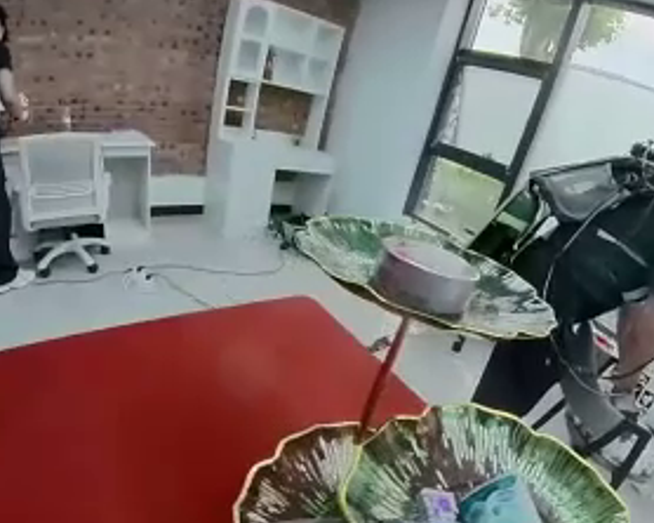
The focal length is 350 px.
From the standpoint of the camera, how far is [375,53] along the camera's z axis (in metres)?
3.355

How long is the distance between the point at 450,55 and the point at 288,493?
3599 millimetres

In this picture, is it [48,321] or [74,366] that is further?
[48,321]

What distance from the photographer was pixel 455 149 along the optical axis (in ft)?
10.195

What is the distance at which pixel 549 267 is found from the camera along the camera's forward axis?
89.0 centimetres

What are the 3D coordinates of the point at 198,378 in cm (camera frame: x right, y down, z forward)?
(-17.9, 15.3, 45.8)

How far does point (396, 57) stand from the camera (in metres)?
3.176

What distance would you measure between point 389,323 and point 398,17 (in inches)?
111.84

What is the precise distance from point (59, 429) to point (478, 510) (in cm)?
44.0

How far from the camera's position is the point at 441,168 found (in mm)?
3307

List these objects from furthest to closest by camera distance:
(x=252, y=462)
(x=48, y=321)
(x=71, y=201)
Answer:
(x=71, y=201)
(x=48, y=321)
(x=252, y=462)

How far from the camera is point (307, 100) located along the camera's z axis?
368.7 centimetres

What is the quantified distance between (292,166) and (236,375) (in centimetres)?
296.0

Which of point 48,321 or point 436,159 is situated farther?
point 436,159

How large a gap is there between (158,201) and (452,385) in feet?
9.757

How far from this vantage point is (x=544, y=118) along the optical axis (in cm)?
240.6

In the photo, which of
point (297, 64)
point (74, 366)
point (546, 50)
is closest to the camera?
point (74, 366)

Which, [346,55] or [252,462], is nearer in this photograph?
[252,462]

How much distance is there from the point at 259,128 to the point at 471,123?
6.470 feet

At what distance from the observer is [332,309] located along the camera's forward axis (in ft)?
7.682

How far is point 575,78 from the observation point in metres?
2.218

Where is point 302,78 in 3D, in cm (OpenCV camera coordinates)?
(-25.0, -173.4, 334.6)

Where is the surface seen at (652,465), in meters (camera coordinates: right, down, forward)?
(1.151, 0.657, 0.806)
